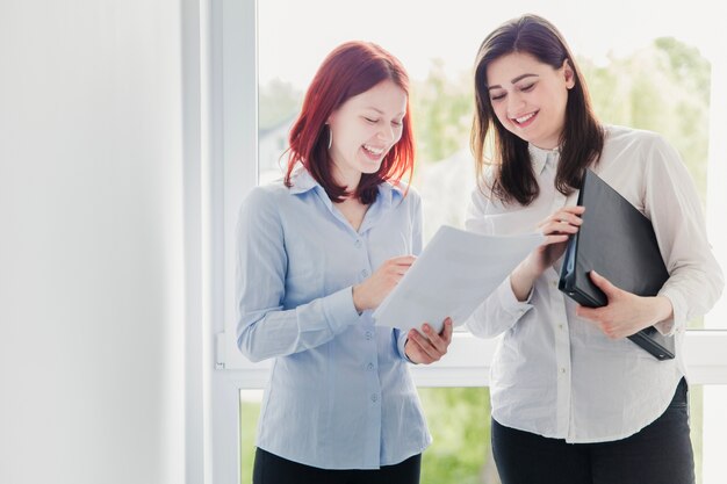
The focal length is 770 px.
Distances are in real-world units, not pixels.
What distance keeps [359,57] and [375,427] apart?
704mm

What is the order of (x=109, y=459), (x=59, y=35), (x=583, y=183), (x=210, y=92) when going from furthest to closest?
(x=210, y=92) > (x=583, y=183) > (x=109, y=459) > (x=59, y=35)

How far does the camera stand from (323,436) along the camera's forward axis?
1438 millimetres

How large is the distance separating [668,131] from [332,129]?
1.09 meters

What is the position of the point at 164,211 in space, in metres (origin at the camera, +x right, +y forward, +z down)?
(-0.40, 1.54, -0.06)

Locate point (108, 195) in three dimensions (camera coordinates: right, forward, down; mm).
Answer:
(-359, 1082, -65)

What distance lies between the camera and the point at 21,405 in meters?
0.76

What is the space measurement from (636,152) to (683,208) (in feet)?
0.45

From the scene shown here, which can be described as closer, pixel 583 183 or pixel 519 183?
pixel 583 183

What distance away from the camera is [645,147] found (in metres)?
1.46

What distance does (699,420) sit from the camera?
7.27ft

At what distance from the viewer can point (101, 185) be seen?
3.43 feet

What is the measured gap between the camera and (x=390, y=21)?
2092 millimetres

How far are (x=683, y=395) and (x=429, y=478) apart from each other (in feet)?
2.95

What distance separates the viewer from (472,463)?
2164mm

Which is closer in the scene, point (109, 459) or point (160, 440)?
point (109, 459)

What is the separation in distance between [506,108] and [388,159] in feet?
0.86

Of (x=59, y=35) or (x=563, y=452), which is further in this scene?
(x=563, y=452)

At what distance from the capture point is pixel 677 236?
4.69 feet

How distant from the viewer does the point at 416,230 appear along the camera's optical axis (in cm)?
161

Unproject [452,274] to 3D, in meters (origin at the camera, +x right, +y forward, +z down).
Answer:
(0.14, 1.23, 0.05)

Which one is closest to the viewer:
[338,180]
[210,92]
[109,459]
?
[109,459]

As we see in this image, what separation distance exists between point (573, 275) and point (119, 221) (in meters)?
0.72
